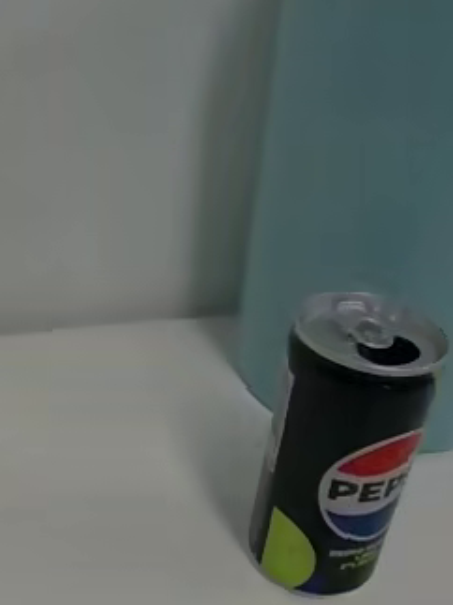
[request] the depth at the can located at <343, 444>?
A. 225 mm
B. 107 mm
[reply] A.
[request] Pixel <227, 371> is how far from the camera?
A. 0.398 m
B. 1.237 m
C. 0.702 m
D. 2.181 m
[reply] A.
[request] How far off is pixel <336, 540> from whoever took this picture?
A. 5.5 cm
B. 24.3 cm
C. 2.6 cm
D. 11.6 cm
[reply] B.
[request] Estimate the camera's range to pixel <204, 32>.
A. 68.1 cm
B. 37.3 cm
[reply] B.
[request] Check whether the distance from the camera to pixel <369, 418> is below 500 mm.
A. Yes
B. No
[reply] A.
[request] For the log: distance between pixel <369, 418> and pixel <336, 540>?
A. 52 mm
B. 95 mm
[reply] A.
